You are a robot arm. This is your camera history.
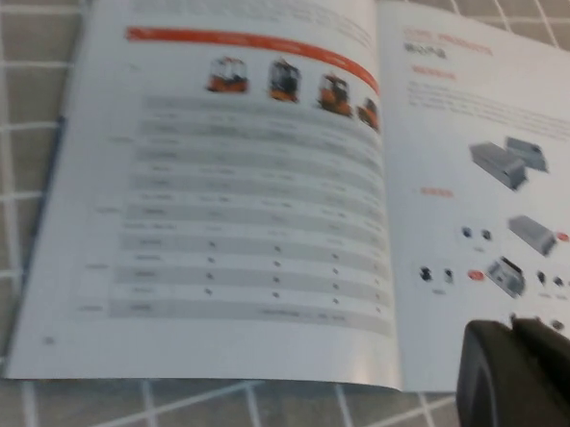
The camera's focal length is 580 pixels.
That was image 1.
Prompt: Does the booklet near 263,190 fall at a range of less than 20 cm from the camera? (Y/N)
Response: N

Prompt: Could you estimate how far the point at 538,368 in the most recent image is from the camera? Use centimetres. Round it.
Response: 9

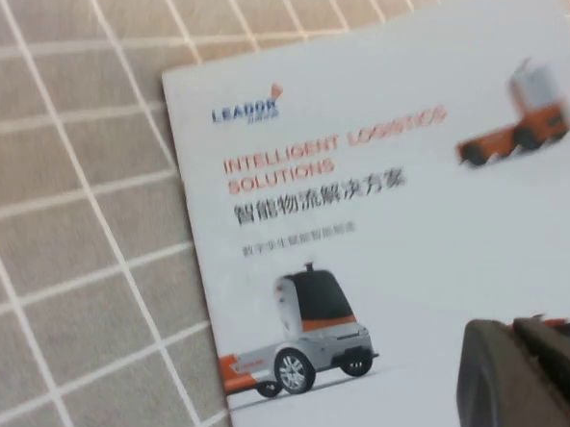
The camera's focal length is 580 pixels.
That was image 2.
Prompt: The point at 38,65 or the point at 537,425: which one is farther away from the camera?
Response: point at 38,65

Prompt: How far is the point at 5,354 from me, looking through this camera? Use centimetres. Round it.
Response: 24

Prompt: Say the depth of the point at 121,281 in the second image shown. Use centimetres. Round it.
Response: 28

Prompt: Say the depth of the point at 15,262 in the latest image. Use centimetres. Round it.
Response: 25

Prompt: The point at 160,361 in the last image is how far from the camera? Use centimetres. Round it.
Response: 27

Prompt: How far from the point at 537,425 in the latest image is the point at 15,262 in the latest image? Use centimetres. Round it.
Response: 23

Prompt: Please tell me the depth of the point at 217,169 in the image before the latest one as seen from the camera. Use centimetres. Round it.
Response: 35

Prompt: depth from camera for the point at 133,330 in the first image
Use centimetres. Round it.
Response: 30

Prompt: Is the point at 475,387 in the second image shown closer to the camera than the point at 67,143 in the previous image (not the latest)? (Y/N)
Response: Y

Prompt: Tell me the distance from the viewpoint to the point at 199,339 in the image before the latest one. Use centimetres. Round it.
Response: 31

